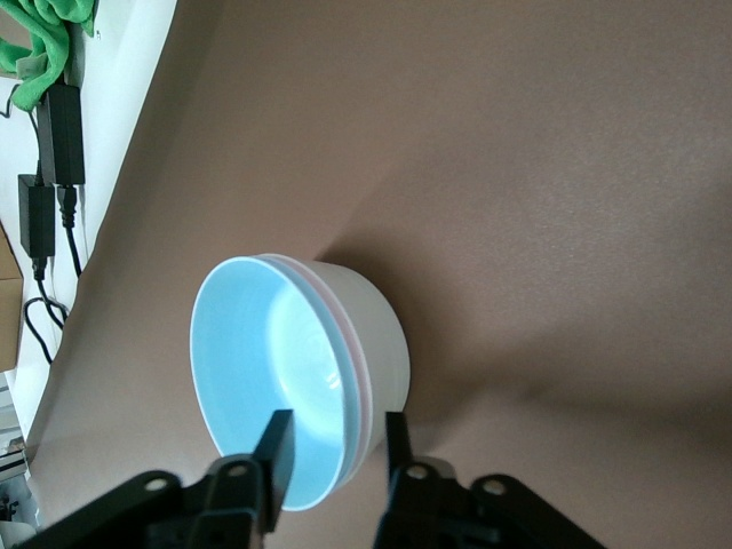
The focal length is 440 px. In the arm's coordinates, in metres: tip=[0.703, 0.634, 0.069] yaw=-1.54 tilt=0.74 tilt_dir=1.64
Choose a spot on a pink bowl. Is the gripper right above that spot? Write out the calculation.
Pink bowl: pixel (353, 350)
Where the gripper would land: (441, 383)
Error right in the image: about -0.011 m
Error up in the image: about 0.026 m
Image right, in the arm's axes = (cos(yaw), sin(yaw)) = (cos(-1.54), sin(-1.54)) = (0.031, -1.000)
Image up, in the arm's axes = (-sin(yaw), cos(yaw)) = (1.000, 0.031)
Move = error right * image right + error up * image up = -0.011 * (0.031, -1.000) + 0.026 * (1.000, 0.031) = (0.026, 0.012) m
Goal = tip + move = (0.703, 0.634) + (0.026, 0.012) = (0.729, 0.646) m
Distance to move = sqrt(0.026^2 + 0.012^2) = 0.029 m
Lined up (within 0.02 m)? 0.029 >= 0.02, so no
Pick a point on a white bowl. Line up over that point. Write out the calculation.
White bowl: pixel (373, 319)
Where the gripper would land: (441, 383)
Error right in the image: about -0.020 m
Error up in the image: about 0.034 m
Image right, in the arm's axes = (cos(yaw), sin(yaw)) = (cos(-1.54), sin(-1.54)) = (0.031, -1.000)
Image up, in the arm's axes = (-sin(yaw), cos(yaw)) = (1.000, 0.031)
Move = error right * image right + error up * image up = -0.020 * (0.031, -1.000) + 0.034 * (1.000, 0.031) = (0.033, 0.021) m
Goal = tip + move = (0.703, 0.634) + (0.033, 0.021) = (0.736, 0.655) m
Distance to move = sqrt(0.033^2 + 0.021^2) = 0.039 m
Already lined up (within 0.02 m)? 0.039 >= 0.02, so no
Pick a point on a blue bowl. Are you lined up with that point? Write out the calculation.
Blue bowl: pixel (265, 378)
Where the gripper would land: (441, 383)
Error right in the image: about -0.106 m
Error up in the image: about -0.016 m
Image right, in the arm's axes = (cos(yaw), sin(yaw)) = (cos(-1.54), sin(-1.54)) = (0.031, -1.000)
Image up, in the arm's axes = (-sin(yaw), cos(yaw)) = (1.000, 0.031)
Move = error right * image right + error up * image up = -0.106 * (0.031, -1.000) + (-0.016) * (1.000, 0.031) = (-0.019, 0.106) m
Goal = tip + move = (0.703, 0.634) + (-0.019, 0.106) = (0.684, 0.740) m
Distance to move = sqrt((-0.019)^2 + 0.106^2) = 0.108 m
Lined up (within 0.02 m)? 0.108 >= 0.02, so no
